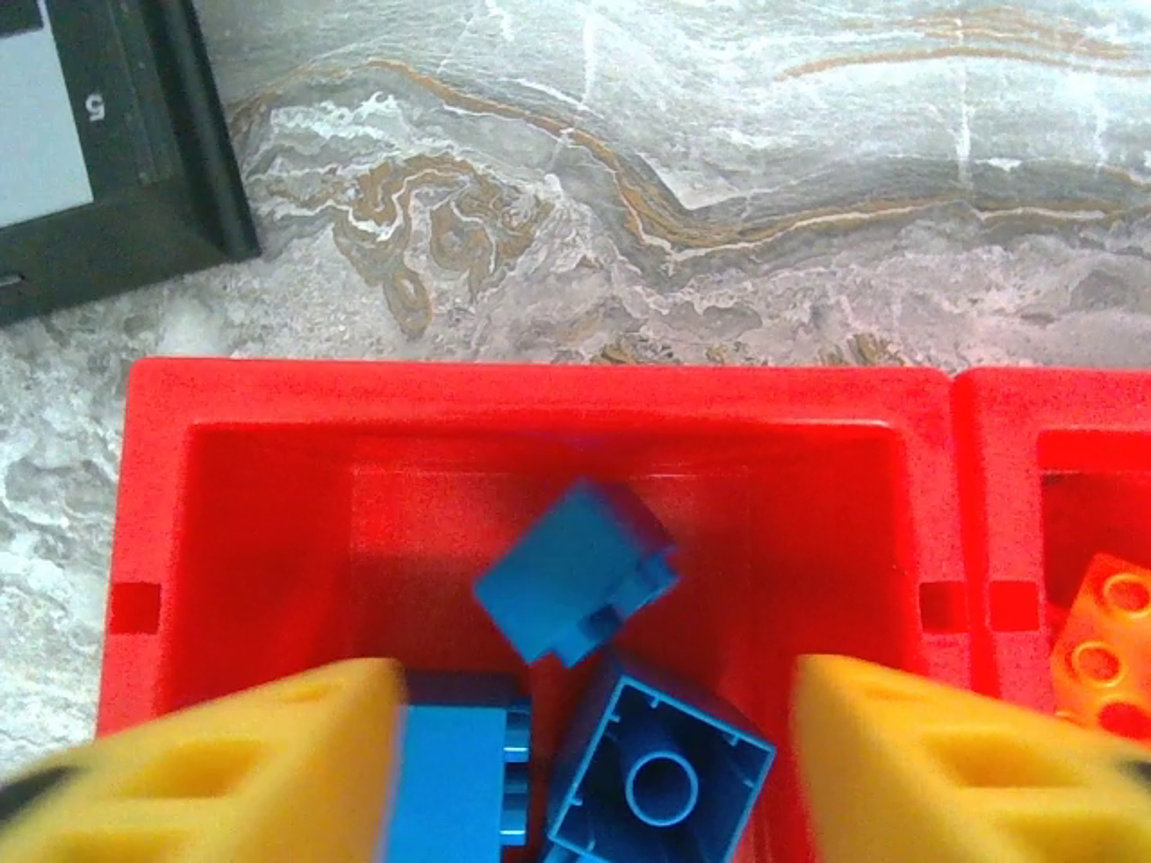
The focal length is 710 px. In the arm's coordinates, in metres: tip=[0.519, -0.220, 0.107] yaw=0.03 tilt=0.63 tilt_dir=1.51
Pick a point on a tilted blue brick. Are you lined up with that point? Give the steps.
Tilted blue brick: at (576, 572)
Going straight down, the gripper lands at: (579, 654)
Offset right in the image ≈ -0.001 m
Offset up in the image ≈ 0.016 m
Image right, in the arm's axes = (cos(yaw), sin(yaw)) = (cos(0.03), sin(0.03)) = (1.000, 0.030)
Image up, in the arm's axes = (-sin(yaw), cos(yaw)) = (-0.030, 1.000)
Move = offset right × image right + offset up × image up = -0.001 × (1.000, 0.030) + 0.016 × (-0.030, 1.000) = (-0.001, 0.016) m
New position = tip + move = (0.519, -0.220) + (-0.001, 0.016) = (0.518, -0.204) m
Length of the move = √((-0.001)² + 0.016²) = 0.016 m
Lined up (within 0.02 m)? 0.016 < 0.02, so yes
